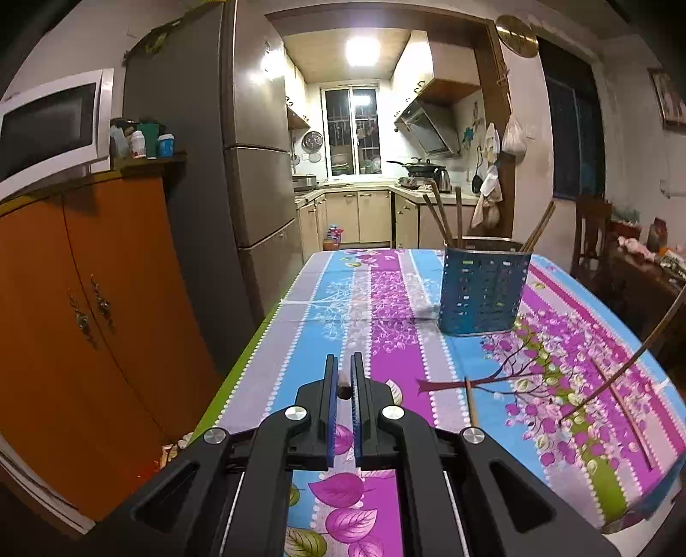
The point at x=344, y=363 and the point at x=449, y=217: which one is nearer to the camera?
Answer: point at x=344, y=363
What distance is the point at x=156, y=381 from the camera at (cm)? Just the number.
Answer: 63.6
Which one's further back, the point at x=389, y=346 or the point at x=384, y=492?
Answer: point at x=389, y=346
